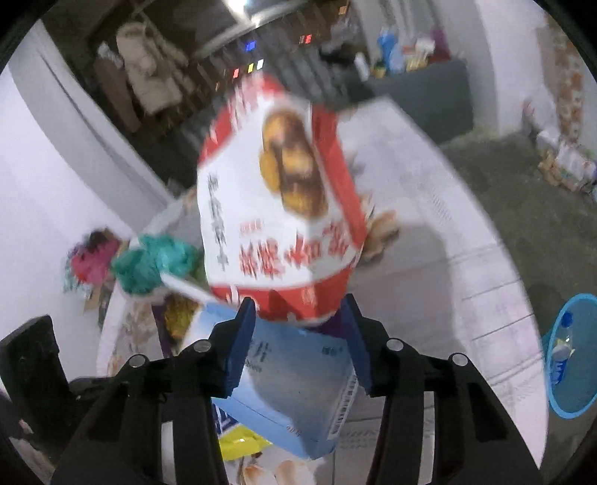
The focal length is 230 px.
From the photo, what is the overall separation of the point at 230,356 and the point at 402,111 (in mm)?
1006

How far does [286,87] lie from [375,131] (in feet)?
6.626

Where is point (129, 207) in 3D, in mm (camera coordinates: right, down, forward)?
(-1033, -240, 1147)

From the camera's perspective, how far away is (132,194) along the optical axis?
3.840ft

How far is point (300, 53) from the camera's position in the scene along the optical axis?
1553 millimetres

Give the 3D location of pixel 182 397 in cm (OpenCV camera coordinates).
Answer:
(-3.3, 4.4, 5.1)

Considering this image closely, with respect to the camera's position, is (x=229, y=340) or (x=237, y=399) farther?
(x=237, y=399)

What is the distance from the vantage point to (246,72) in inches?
65.87

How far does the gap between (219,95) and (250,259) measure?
2.333 m

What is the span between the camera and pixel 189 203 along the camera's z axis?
1.508 feet

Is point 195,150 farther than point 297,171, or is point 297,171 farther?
point 195,150

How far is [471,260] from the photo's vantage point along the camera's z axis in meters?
0.145

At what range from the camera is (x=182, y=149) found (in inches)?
85.51

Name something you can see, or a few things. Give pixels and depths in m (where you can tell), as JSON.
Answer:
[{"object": "blue waste basket", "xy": [571, 354]}, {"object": "grey cabinet", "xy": [417, 97], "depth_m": 0.701}, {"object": "snack bag", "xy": [279, 209], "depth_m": 0.131}, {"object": "blue box", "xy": [294, 391], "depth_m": 0.109}]

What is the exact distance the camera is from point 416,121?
0.785m

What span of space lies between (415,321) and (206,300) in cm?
17.2

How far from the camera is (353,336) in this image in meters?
0.092

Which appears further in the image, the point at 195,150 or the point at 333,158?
the point at 195,150
